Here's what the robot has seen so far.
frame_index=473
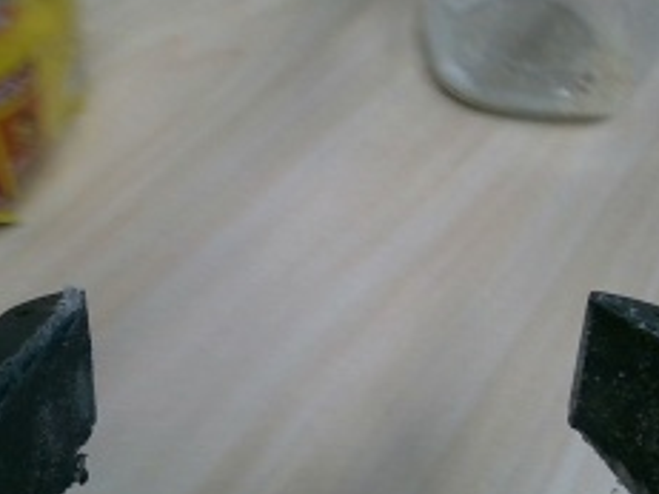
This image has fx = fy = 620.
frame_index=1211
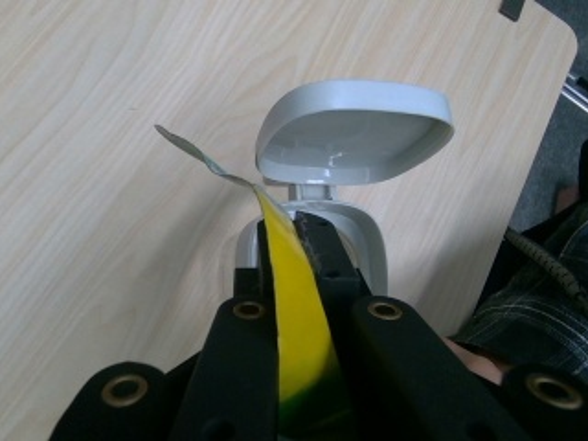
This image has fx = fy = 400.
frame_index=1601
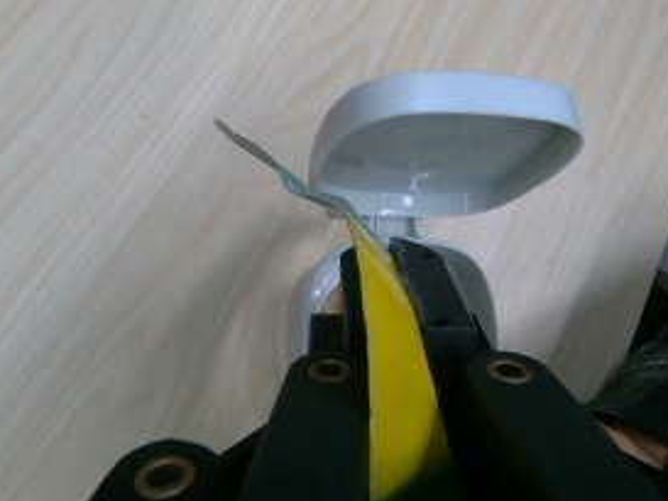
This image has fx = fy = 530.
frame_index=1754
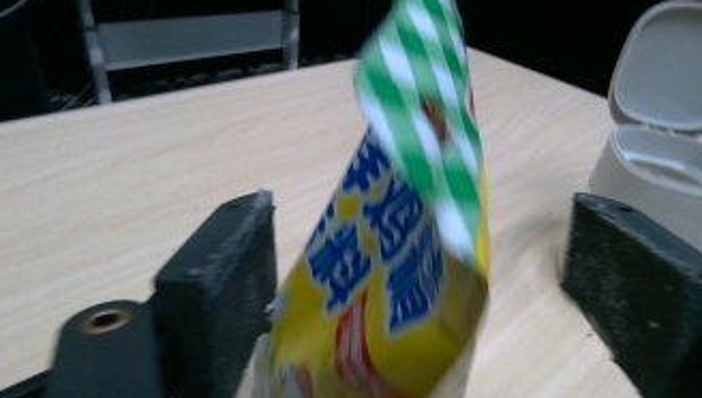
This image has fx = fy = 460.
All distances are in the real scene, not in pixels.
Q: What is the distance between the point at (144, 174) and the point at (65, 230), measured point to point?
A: 77 millimeters
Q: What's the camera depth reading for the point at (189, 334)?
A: 67 millimeters
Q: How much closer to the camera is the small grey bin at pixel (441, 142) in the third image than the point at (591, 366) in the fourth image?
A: 102 millimeters
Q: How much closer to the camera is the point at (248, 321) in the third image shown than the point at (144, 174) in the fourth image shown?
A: 94 millimeters
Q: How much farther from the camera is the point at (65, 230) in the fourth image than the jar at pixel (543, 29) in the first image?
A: 64 millimeters
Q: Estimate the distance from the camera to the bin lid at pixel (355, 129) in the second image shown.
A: 165 millimeters
